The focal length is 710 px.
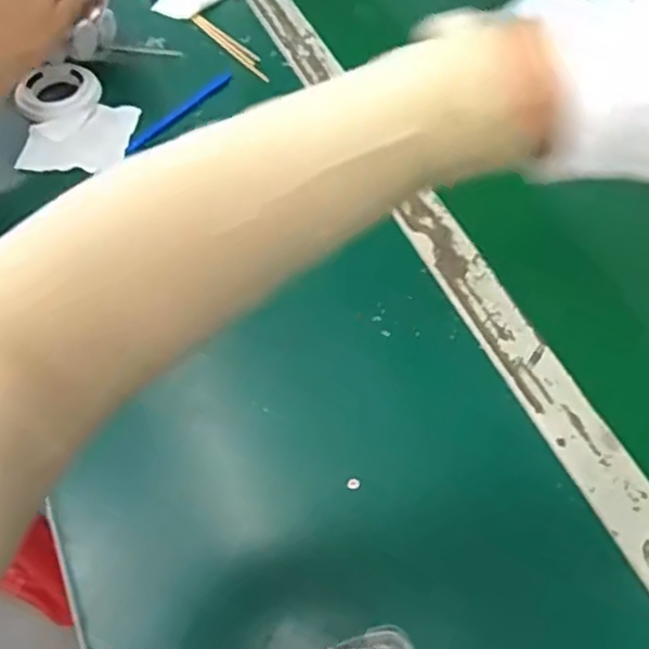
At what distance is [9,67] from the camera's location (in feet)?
1.919

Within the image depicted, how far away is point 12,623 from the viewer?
1052 mm

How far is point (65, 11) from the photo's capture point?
59.9 cm

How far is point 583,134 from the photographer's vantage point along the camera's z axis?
0.718 feet

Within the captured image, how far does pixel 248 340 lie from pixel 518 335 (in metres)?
0.401

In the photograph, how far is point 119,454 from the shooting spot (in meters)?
0.797

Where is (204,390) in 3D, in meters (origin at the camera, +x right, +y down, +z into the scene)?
(-0.140, 0.081, 0.825)

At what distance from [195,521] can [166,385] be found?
17.6cm

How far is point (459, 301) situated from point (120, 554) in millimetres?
527

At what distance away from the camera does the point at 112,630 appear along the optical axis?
2.639 ft

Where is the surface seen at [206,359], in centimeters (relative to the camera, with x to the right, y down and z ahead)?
(-13.4, 4.3, 80.8)

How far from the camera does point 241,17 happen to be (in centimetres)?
76.6

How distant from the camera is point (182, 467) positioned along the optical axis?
0.829 meters

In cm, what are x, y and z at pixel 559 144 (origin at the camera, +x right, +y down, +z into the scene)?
(7.3, -5.4, 22.2)

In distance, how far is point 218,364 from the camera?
2.705 feet
